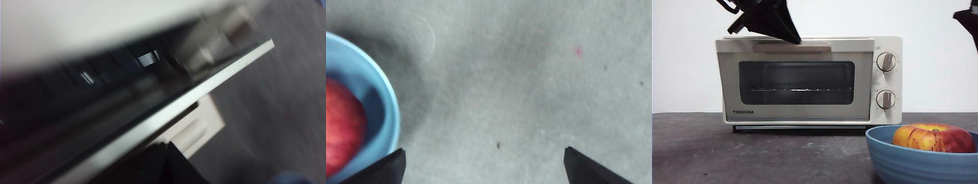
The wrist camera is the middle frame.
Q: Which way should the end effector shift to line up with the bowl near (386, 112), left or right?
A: Left.
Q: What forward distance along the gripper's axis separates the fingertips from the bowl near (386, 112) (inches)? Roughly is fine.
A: 3 in.
